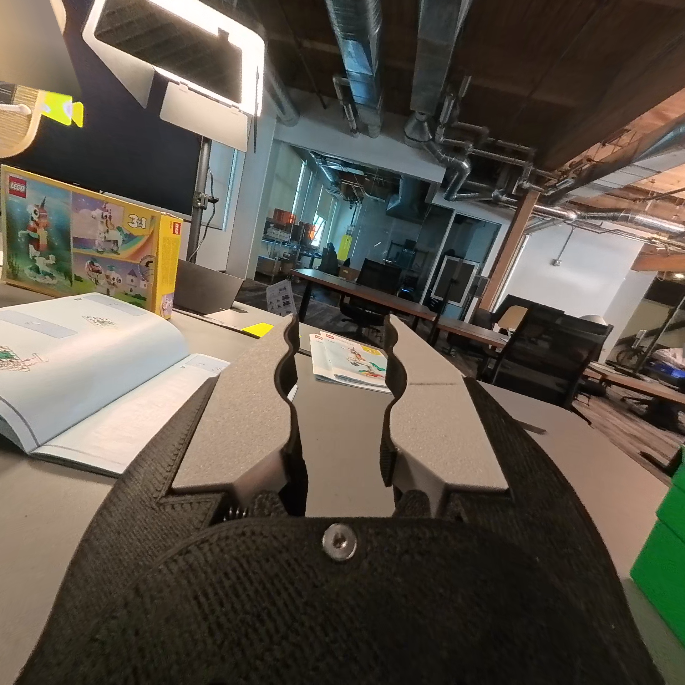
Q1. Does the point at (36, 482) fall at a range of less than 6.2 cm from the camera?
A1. Nope.

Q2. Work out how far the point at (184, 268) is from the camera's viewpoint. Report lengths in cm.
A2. About 56.5 cm.

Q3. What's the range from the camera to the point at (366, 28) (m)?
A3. About 2.406 m.

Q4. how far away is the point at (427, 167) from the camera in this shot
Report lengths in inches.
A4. About 175.5 in.

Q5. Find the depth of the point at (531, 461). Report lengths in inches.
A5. About 2.7 in.

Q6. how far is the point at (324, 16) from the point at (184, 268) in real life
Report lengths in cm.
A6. About 396.8 cm.

